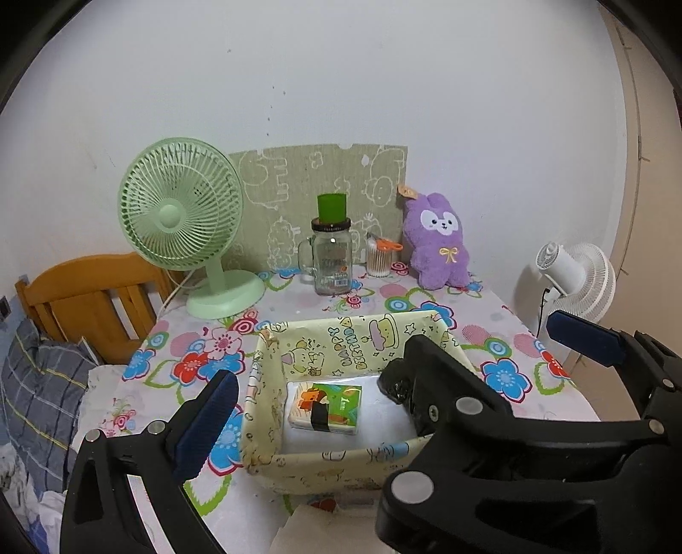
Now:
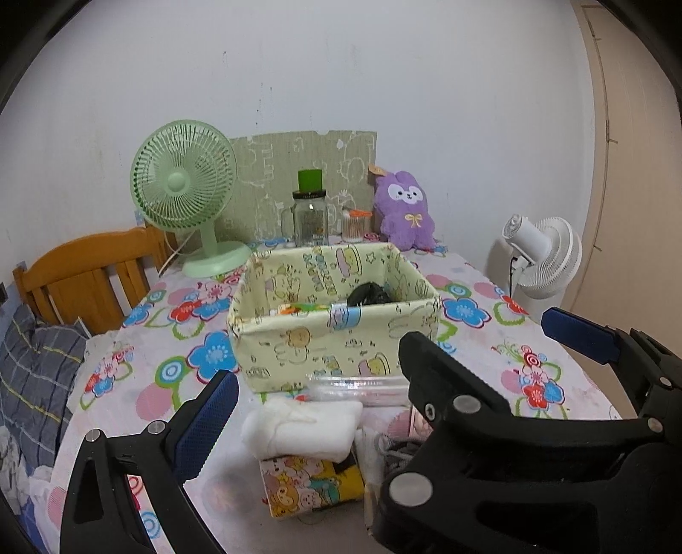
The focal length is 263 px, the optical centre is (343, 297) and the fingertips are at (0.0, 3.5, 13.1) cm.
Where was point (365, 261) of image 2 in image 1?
[403, 333]
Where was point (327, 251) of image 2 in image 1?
[359, 323]
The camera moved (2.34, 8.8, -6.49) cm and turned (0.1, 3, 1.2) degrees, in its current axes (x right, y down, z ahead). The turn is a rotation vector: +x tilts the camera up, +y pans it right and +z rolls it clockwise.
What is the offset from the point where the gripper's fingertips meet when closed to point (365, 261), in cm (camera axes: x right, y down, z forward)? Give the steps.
Match in image 1: (403, 333)
Lens distortion: small
Corrected for the turn = (403, 333) rotated by (-0.1, -3, -1.2) degrees = (389, 332)
Parallax in y = 332 - 261 = 71 px
Pixels from centre = 332 - 297 = 35 px
Depth = (focal length × move down - pixels from centre × move ahead) / parallax = (263 × 8.8 - 35 × (-6.49)) / 71 = (2314.4 - (-227.15)) / 71 = 2541.55 / 71 = 35.8 cm
Right of the camera = (x - centre x) × depth / focal length = (365 - 343) × 35.8 / 263 = 3.0 cm
Down from the camera = (y - centre y) × depth / focal length = (261 - 297) × 35.8 / 263 = -4.9 cm
Offset = (right, down, depth) - fingertips = (3.0, -4.9, 35.8) - (0.0, 3.5, 13.1) = (3.0, -8.4, 22.7) cm
Between the fingers? no
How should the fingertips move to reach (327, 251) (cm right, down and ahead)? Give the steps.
Match in image 1: (359, 323)
Lens distortion: small
Corrected for the turn = (359, 323) rotated by (-0.1, -3, -1.2) degrees = (346, 323)
Parallax in y = 323 - 251 = 72 px
Pixels from centre = 323 - 297 = 26 px
Depth = (focal length × move down - pixels from centre × move ahead) / parallax = (263 × 8.8 - 26 × (-6.49)) / 72 = (2314.4 - (-168.74)) / 72 = 2483.14 / 72 = 34.5 cm
Right of the camera ≈ -2.1 cm
Down from the camera ≈ -6.2 cm
Offset = (right, down, depth) - fingertips = (-2.1, -6.2, 34.5) - (0.0, 3.5, 13.1) = (-2.1, -9.7, 21.4) cm
Between the fingers? no
